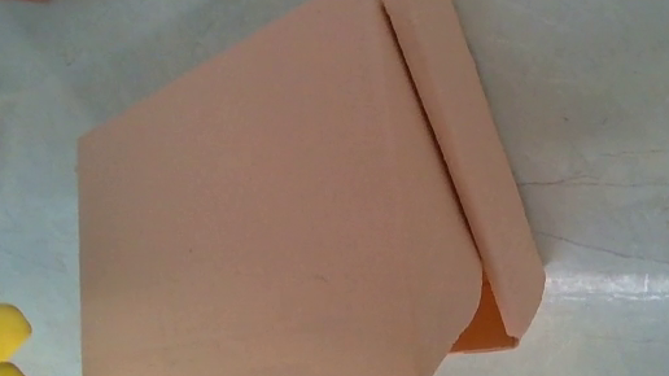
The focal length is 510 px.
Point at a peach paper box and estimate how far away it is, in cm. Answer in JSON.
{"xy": [300, 236], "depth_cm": 12.7}
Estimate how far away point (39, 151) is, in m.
0.276
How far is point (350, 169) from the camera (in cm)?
12.0
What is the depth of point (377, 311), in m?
0.114
